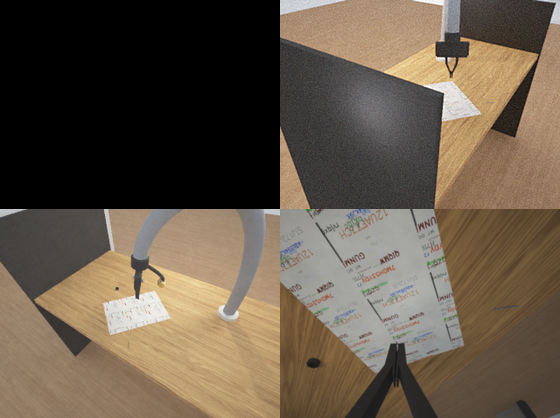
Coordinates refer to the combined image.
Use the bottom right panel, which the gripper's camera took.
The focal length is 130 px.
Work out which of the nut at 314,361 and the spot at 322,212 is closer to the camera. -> The spot at 322,212.
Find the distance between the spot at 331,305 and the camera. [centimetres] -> 19.3 centimetres.
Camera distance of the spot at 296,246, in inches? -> 5.9 inches.
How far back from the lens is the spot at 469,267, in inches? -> 7.7 inches.
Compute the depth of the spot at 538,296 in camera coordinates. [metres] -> 0.241 metres.
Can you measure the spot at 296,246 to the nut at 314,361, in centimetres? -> 20.4 centimetres.
